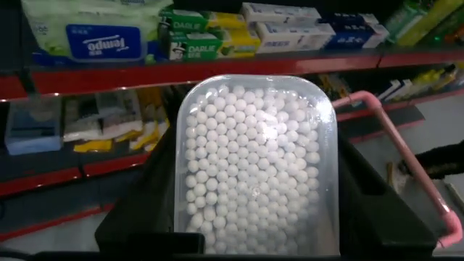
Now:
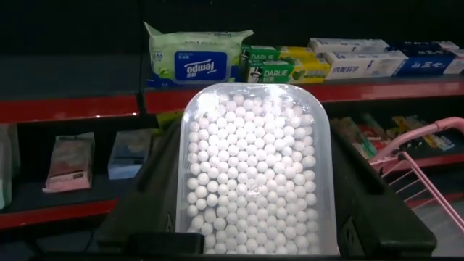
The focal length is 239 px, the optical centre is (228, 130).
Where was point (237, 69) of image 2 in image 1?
[155, 45]
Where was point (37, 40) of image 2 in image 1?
out of view
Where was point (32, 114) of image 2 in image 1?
out of view
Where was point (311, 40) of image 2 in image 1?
[244, 5]
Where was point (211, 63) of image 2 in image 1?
[120, 39]
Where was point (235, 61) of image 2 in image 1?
[152, 36]
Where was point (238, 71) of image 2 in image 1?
[156, 46]
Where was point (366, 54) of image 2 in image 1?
[298, 28]
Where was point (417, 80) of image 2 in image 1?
[340, 54]
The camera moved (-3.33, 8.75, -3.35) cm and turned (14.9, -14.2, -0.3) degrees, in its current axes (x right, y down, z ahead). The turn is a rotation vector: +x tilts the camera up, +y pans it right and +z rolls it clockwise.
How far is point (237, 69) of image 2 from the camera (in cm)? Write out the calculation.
In image 1: (155, 45)
Lens distortion: small
Without the rotation = (155, 45) rotated by (-14.9, 14.2, 0.3) degrees = (219, 113)
Disparity in y = 113 - 69 = 44 px
Pixels from centre = 113 - 130 = -17 px
Depth = (focal length * move down - pixels from centre * move ahead) / disparity = (239 * 8.75 - (-17) * (-3.35)) / 44 = (2091.25 - 56.95) / 44 = 2034.3 / 44 = 46.2 cm
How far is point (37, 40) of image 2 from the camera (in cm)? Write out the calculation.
In image 1: out of view, so can't triangulate
Estimated depth: about 55.4 cm
